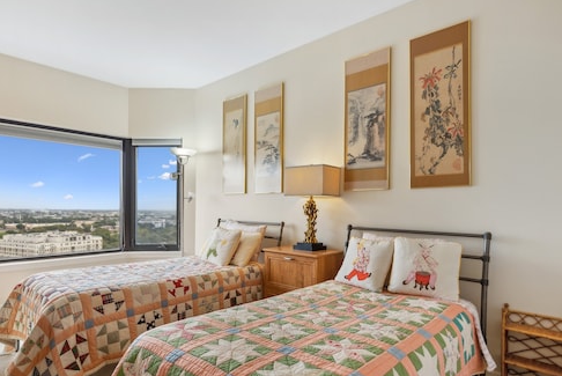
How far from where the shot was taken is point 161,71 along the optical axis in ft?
14.8

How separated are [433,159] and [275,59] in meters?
2.24

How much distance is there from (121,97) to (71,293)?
141 inches

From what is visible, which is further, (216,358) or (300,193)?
(300,193)

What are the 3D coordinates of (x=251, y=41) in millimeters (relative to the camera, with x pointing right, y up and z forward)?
(-333, 1580, 3782)

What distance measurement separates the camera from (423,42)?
3029 millimetres

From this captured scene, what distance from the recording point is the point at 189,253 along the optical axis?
5058 mm

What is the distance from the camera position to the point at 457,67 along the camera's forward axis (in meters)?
2.84

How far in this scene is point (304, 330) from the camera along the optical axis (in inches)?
69.5

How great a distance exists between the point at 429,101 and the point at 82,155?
14.7ft

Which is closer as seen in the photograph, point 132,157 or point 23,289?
point 23,289

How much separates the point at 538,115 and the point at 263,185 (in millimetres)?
2661

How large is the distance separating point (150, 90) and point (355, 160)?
3440 millimetres

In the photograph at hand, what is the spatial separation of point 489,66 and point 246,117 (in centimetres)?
264

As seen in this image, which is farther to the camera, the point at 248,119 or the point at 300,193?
the point at 248,119

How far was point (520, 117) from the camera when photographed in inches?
101

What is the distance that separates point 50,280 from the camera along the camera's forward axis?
2657mm

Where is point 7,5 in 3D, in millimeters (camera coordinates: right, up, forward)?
(-2436, 1619, 2970)

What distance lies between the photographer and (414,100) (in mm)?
3052

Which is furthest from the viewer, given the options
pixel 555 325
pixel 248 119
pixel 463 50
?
pixel 248 119

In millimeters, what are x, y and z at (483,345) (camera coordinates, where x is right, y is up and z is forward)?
(1321, -1036, 2278)

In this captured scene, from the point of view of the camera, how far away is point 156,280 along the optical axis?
9.15ft

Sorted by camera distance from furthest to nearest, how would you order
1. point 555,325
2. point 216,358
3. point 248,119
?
point 248,119 > point 555,325 > point 216,358
